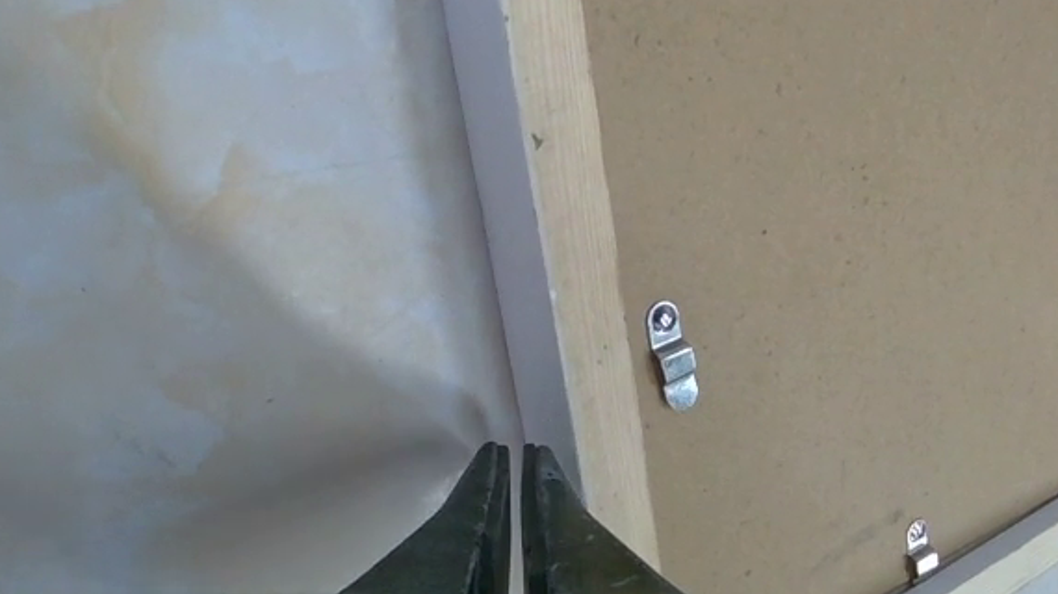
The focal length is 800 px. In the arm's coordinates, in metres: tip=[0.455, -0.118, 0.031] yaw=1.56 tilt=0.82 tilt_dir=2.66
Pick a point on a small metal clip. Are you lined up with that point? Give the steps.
Small metal clip: pixel (663, 329)
Where the gripper would land if lowered vertically: (493, 452)
Gap right in the picture ≈ 0.037 m
Gap up in the picture ≈ 0.022 m
Picture right, in the arm's axes = (cos(yaw), sin(yaw)) = (cos(1.56), sin(1.56)) = (0.011, 1.000)
Picture up, in the arm's axes = (-sin(yaw), cos(yaw)) = (-1.000, 0.011)
Move = gap right × picture right + gap up × picture up = 0.037 × (0.011, 1.000) + 0.022 × (-1.000, 0.011) = (-0.022, 0.037) m
Goal = tip + move = (0.455, -0.118) + (-0.022, 0.037) = (0.433, -0.081) m
Length of the move = √((-0.022)² + 0.037²) = 0.043 m
Lined up (within 0.02 m)? 0.043 ≥ 0.02, so no
